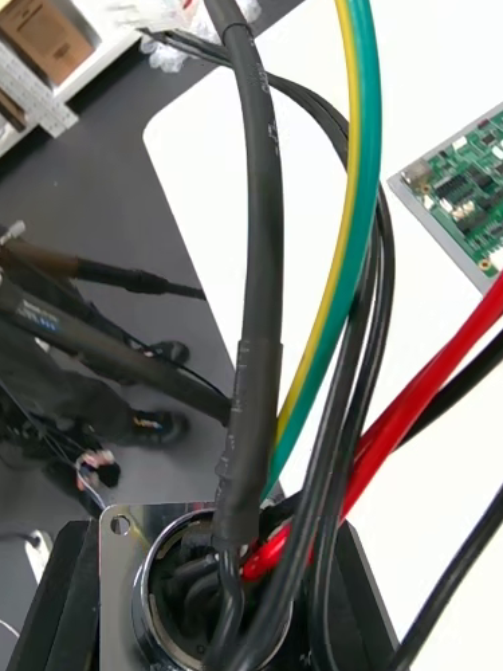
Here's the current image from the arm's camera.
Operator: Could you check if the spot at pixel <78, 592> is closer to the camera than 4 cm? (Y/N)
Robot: N
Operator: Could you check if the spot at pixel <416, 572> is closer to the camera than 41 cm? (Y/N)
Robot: N
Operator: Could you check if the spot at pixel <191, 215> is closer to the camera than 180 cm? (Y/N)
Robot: Y
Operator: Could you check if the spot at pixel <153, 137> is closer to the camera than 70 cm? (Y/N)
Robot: N
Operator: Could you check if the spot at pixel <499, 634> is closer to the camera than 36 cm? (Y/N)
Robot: N
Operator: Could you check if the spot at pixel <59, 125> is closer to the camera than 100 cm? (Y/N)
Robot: N
